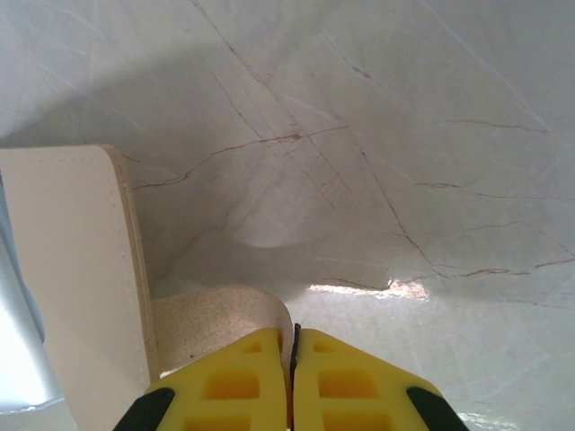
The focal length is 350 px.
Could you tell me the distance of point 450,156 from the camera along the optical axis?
0.300 feet

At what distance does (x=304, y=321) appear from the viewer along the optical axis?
0.385 ft

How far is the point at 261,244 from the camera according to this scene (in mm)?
111

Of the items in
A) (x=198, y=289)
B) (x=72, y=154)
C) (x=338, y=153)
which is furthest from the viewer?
(x=198, y=289)

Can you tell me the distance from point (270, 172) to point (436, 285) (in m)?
0.06

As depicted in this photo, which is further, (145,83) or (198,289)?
(198,289)

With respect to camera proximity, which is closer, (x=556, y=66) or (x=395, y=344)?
(x=556, y=66)

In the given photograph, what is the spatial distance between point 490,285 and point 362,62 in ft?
0.24

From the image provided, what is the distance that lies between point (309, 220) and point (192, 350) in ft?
0.18

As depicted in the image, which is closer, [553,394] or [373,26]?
[373,26]

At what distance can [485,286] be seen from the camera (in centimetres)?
10.1

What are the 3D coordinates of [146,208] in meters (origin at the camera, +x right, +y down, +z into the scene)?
(-0.044, -0.003, 0.114)

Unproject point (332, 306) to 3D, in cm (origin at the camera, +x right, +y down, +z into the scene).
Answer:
(1.6, 2.9, 11.3)

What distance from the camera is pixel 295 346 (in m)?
0.08

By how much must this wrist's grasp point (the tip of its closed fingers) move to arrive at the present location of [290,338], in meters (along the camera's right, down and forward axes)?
(0.000, -0.006, -0.009)

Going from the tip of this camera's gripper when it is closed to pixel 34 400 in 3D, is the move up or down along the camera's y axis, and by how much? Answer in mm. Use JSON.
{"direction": "down", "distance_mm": 36}

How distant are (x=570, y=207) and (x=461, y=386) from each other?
64mm

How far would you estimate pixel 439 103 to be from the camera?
88mm

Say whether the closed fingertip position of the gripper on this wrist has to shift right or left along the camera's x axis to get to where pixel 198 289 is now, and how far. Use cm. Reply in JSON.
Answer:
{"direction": "left", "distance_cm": 3.1}

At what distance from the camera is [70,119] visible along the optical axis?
10.9 centimetres

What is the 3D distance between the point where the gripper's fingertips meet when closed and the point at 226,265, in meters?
0.04

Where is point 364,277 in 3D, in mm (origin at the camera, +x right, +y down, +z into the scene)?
(25, 18, 108)

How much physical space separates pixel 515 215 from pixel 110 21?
122 millimetres

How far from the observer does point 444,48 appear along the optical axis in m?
0.08

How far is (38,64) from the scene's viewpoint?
0.344ft

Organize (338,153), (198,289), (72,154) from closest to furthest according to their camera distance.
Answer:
1. (72,154)
2. (338,153)
3. (198,289)

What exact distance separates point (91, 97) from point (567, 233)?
139 mm
